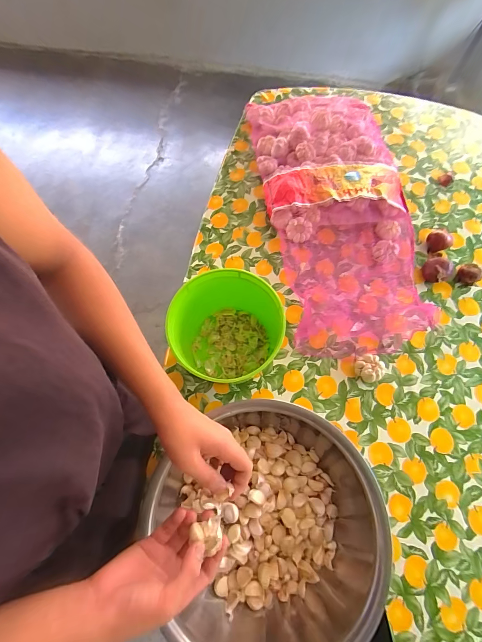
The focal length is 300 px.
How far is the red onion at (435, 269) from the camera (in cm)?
74.1
